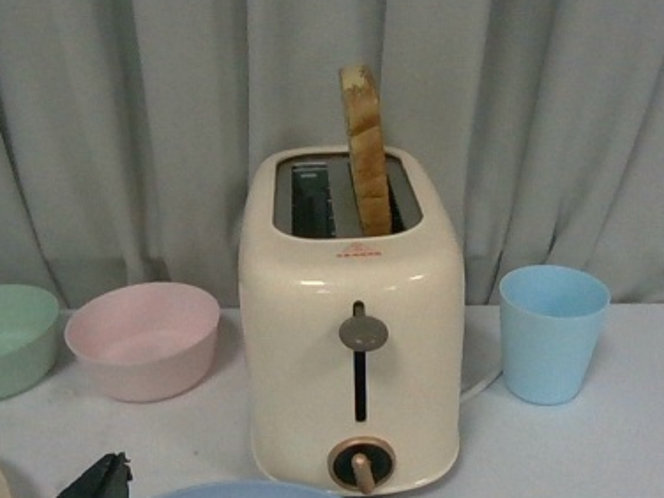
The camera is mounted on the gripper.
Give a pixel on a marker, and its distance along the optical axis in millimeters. No marker in view, so I can't say.
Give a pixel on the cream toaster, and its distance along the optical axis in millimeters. (357, 343), 342 millimeters
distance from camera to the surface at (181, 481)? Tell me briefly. Its depth is about 447 millimeters.
